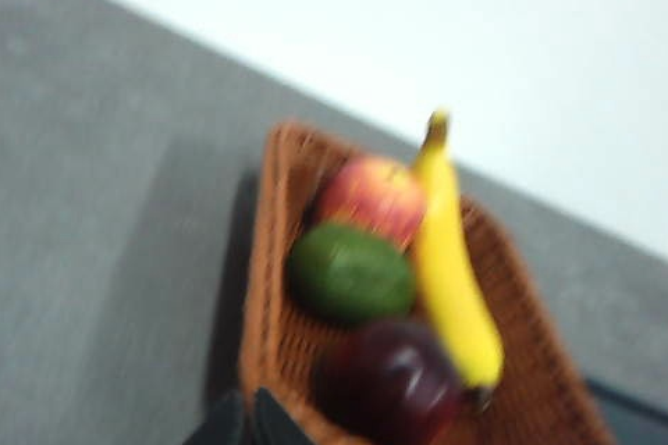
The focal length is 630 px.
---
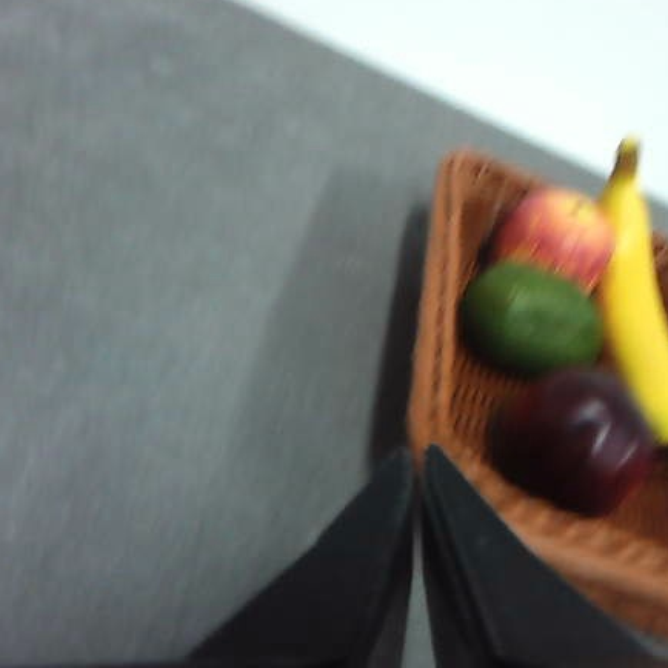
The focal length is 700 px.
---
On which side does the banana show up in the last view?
right

